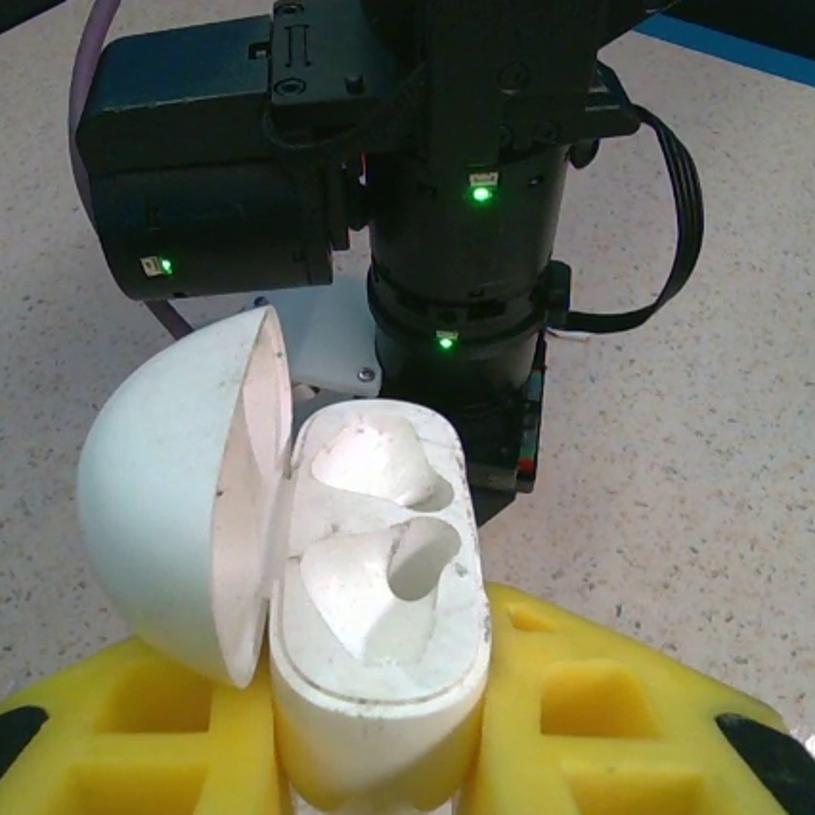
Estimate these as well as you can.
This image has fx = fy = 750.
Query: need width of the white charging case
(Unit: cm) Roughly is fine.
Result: 4 cm
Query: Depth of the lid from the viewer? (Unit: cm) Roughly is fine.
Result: 6 cm
